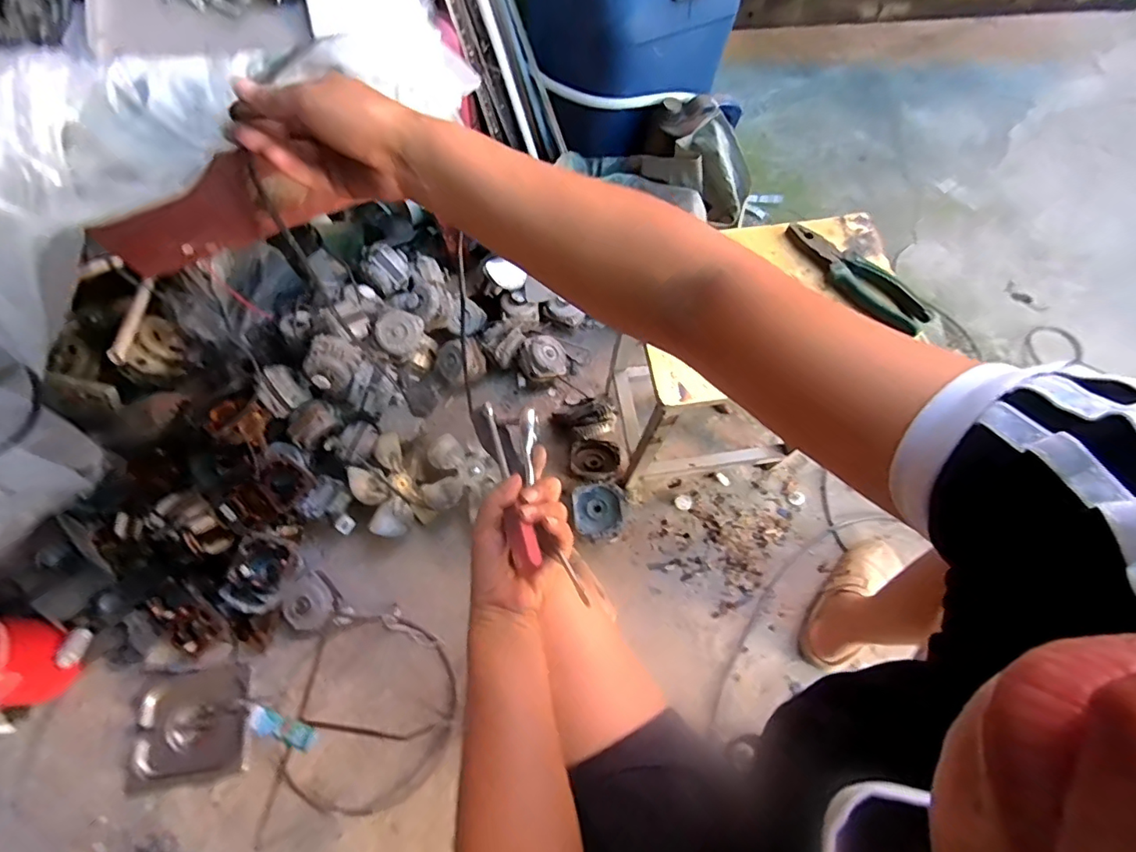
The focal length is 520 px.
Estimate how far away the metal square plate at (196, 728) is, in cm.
85.1
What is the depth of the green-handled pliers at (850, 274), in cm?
65.0
